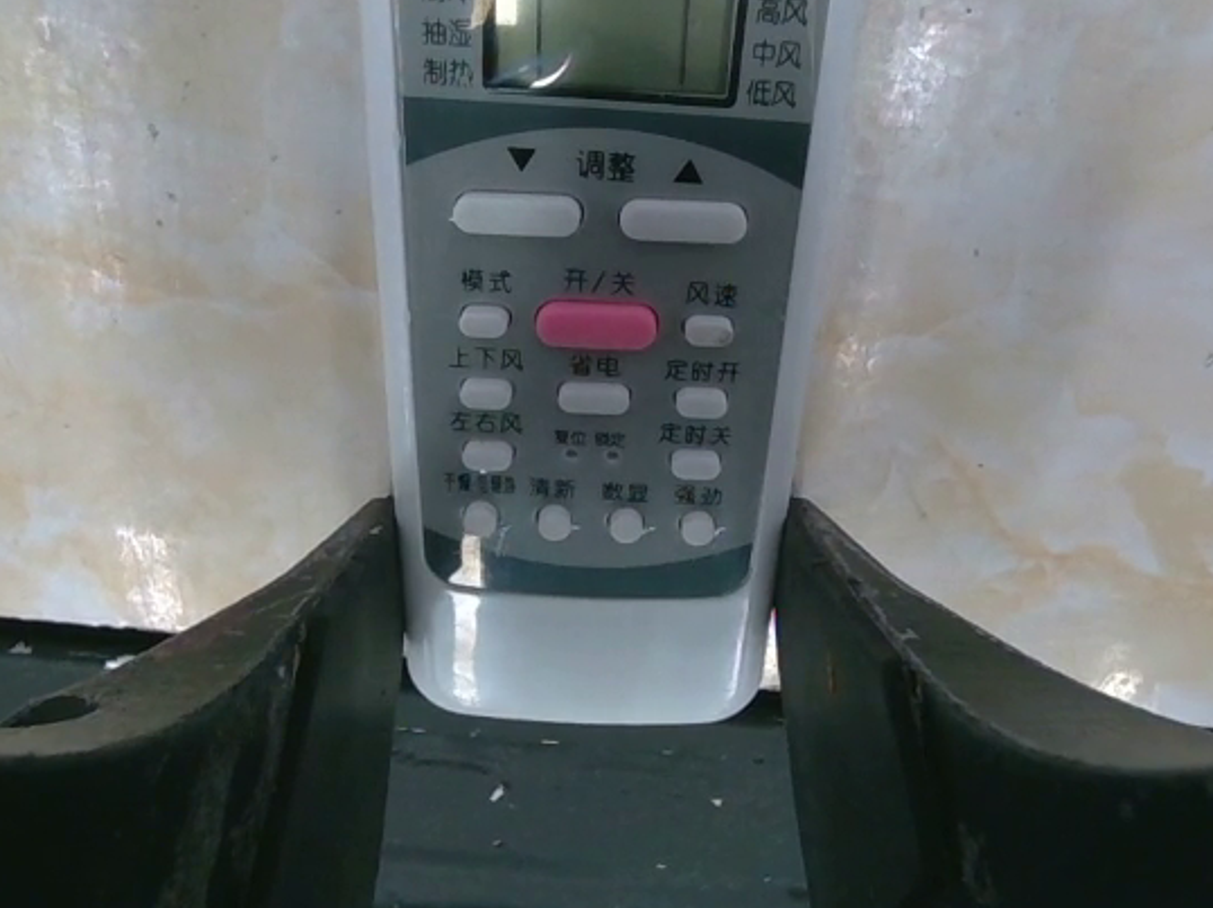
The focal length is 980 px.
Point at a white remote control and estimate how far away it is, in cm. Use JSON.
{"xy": [607, 68], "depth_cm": 10.4}
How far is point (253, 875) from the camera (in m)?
0.075
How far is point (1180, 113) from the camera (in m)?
0.122
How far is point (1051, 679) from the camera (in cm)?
8.4
